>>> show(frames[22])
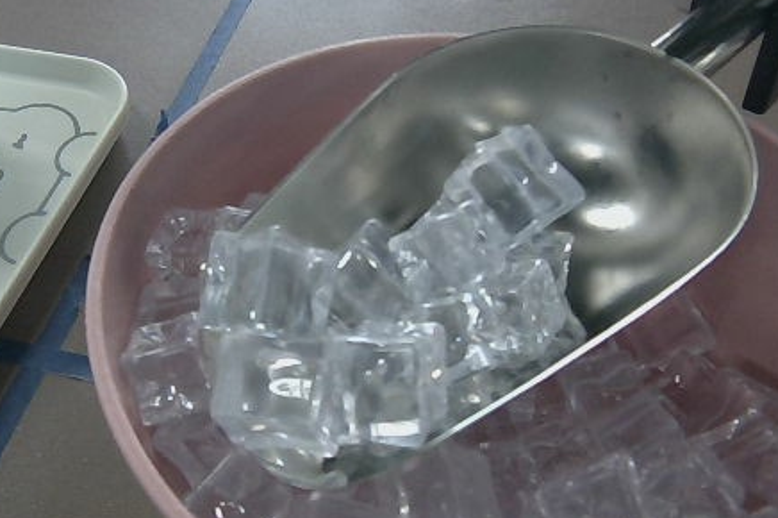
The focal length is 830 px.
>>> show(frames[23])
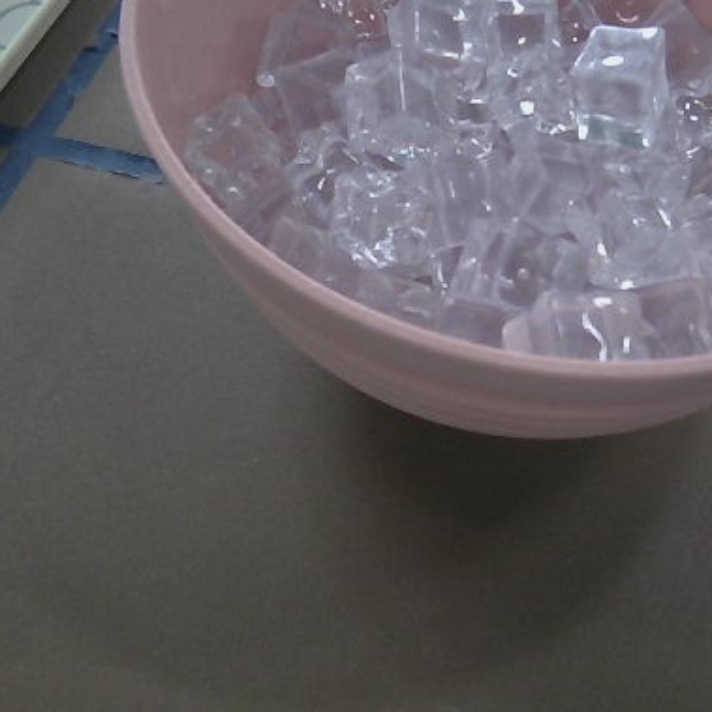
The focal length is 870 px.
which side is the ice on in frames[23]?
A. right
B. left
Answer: A
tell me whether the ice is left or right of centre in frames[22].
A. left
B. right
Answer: A
